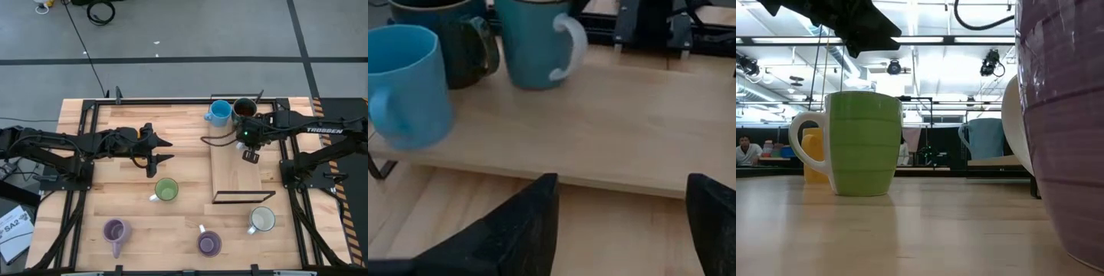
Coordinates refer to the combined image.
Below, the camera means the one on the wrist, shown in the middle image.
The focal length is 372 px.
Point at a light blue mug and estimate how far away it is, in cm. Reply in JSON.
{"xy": [400, 86], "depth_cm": 31.3}
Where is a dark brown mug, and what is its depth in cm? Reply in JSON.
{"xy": [446, 16], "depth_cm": 35.9}
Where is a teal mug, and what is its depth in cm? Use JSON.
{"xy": [530, 24], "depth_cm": 37.0}
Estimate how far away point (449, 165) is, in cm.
37.0
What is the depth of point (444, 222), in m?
0.365
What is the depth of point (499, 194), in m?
0.391
